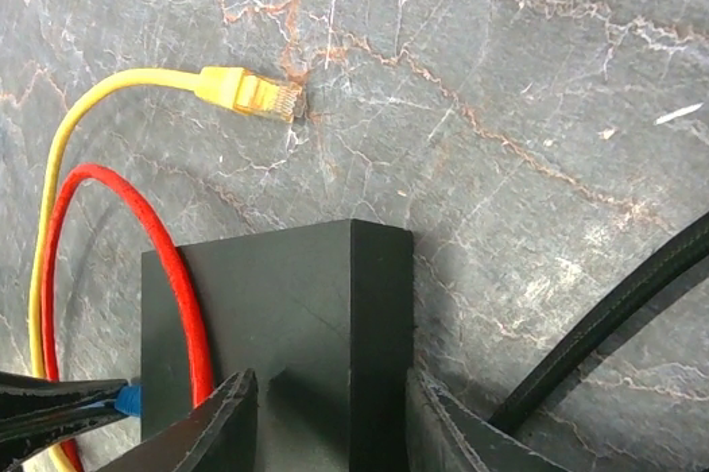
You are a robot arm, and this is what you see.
From the fingertips, the distance to the yellow plug comes to 104 mm.
